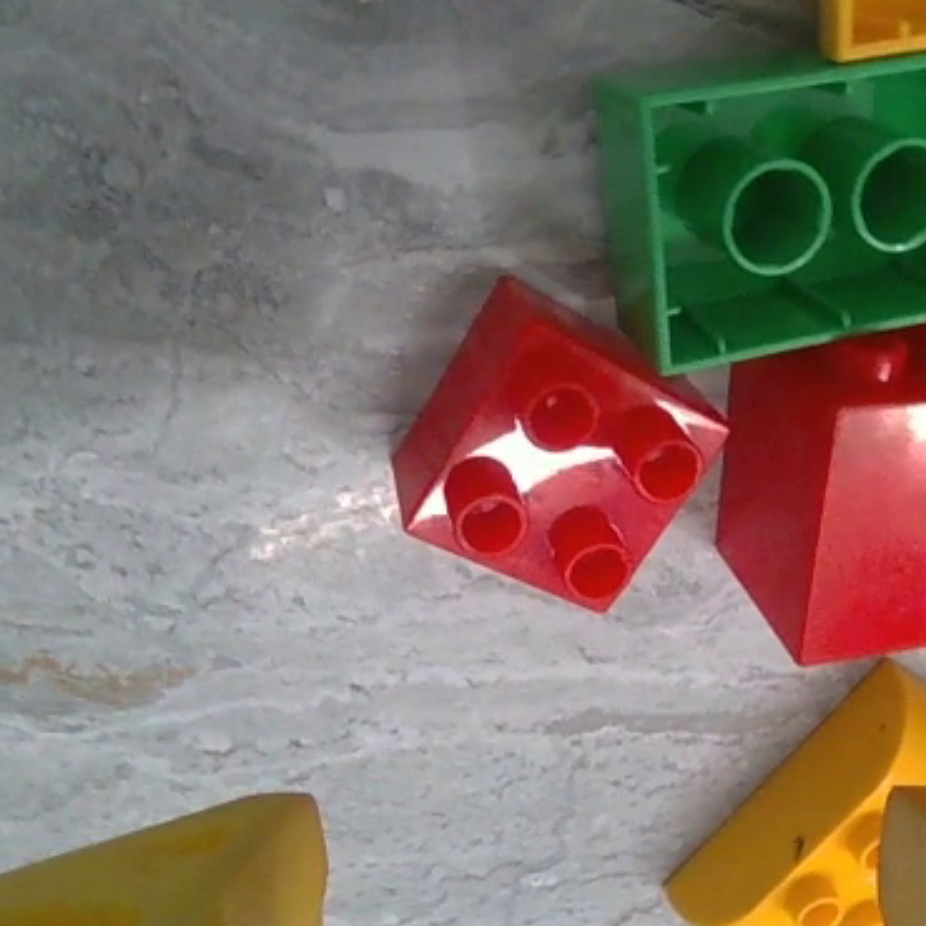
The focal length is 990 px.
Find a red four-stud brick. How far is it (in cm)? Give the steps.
Location: (555, 475)
Edges: (435, 388), (665, 525)
Apparent size = sqrt((665 - 435)^2 + (525 - 388)^2) = 268 px
Physical size: about 3.5 cm
Distance from the camera = focal length * physical size / apparent size = 990 * 3.5 / 268 = 12.9 cm
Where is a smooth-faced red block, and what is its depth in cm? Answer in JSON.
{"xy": [887, 500], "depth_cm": 12.3}
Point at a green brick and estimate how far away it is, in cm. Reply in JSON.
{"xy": [819, 212], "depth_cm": 11.3}
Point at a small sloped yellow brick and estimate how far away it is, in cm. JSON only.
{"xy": [836, 811], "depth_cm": 16.9}
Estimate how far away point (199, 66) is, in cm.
11.1
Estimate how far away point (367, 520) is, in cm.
14.1
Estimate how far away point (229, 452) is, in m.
0.132
